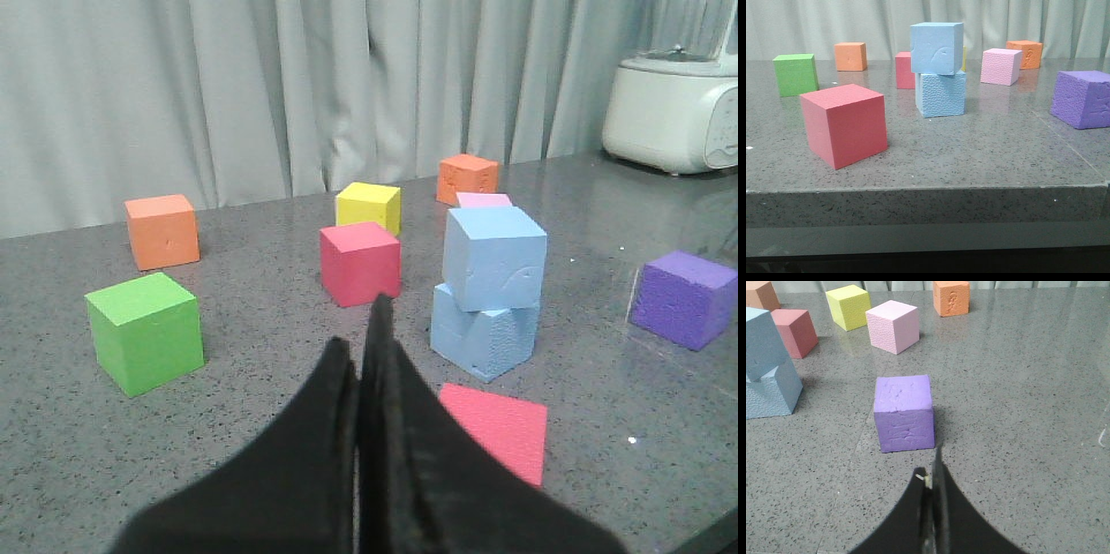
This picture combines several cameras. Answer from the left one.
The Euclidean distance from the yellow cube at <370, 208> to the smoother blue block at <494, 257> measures 26 centimeters.
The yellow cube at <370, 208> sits 64 centimeters from the camera.
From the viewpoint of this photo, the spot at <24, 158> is 66 centimeters away.
